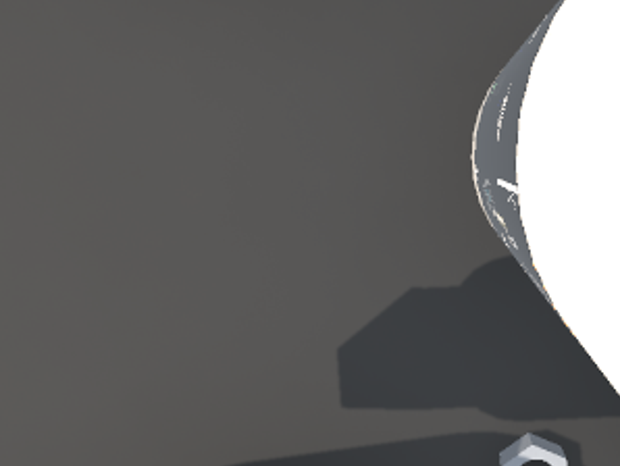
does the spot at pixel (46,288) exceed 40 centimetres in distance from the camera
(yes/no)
no

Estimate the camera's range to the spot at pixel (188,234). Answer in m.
around 0.202 metres

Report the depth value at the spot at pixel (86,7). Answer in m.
around 0.200 metres

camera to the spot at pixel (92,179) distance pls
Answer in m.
around 0.205 metres

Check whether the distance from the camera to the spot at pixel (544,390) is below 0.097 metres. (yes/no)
no

